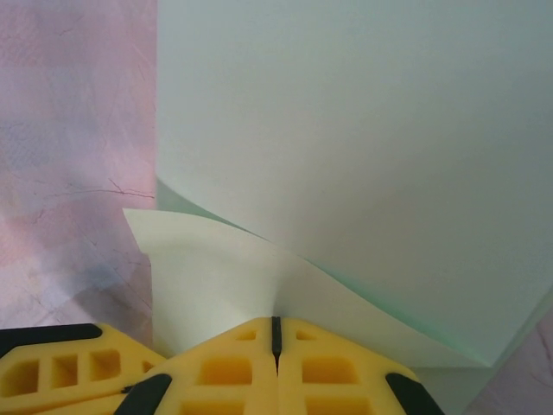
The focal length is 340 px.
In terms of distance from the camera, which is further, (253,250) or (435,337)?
(253,250)

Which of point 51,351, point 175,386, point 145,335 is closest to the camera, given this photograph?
point 175,386

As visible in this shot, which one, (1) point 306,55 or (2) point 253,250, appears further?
(2) point 253,250

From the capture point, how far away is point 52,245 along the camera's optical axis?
0.562 feet

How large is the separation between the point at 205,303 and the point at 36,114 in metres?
0.105

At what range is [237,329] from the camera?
0.082m

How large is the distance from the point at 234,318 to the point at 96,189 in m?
0.073

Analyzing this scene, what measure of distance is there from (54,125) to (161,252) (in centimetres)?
6.9

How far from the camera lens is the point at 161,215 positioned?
0.110 m

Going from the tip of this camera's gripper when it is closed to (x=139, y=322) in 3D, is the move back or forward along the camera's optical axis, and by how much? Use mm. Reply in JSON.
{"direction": "forward", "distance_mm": 50}

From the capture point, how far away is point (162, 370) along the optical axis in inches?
2.55

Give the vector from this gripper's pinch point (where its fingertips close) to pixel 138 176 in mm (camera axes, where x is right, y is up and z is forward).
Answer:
(-45, 45, 17)

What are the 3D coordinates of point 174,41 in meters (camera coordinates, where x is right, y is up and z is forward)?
(-0.024, 0.041, 0.084)

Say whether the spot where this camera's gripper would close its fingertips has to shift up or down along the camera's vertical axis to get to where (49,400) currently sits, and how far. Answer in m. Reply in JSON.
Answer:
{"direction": "down", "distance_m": 0.020}

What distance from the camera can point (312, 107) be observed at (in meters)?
0.069

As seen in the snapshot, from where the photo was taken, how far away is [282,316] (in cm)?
9.2

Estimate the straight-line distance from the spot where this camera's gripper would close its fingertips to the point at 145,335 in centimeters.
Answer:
7.7

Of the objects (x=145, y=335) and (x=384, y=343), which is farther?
(x=145, y=335)

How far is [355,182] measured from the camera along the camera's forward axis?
2.69 inches

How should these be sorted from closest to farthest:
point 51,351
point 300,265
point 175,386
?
point 175,386 → point 300,265 → point 51,351

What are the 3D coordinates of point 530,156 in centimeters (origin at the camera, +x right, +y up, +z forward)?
(3.9, 0.8, 5.1)

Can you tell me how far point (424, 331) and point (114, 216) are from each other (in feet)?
0.359

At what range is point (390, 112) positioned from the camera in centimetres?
6.1

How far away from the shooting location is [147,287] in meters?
0.130

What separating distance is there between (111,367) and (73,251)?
6.3cm

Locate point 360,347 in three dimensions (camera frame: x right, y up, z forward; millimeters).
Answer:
(19, -30, 72)

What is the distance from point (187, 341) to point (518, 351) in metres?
0.101
